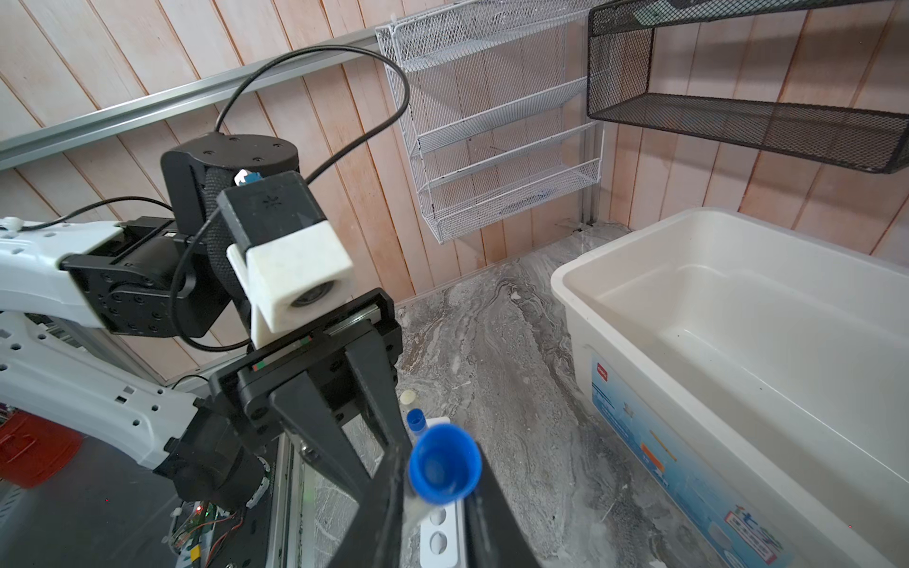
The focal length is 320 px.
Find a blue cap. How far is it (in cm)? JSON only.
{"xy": [446, 464], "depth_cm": 8.0}
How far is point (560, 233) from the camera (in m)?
0.796
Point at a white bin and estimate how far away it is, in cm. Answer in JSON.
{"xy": [740, 328], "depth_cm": 38.7}
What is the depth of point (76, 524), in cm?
46.2
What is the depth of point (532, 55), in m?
0.578
